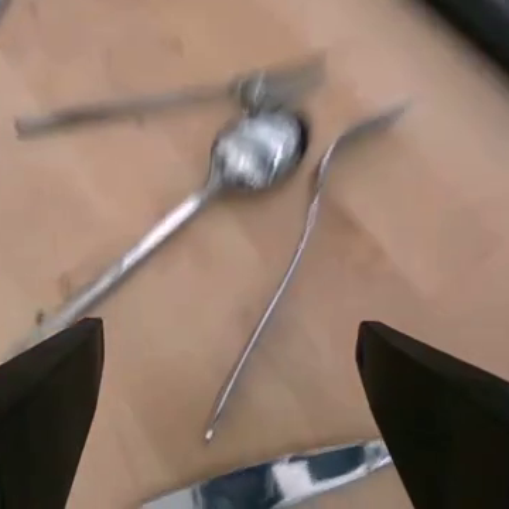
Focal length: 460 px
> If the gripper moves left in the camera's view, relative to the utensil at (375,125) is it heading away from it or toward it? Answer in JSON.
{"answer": "away from it"}
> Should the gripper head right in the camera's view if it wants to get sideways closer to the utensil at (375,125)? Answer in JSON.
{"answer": "yes"}
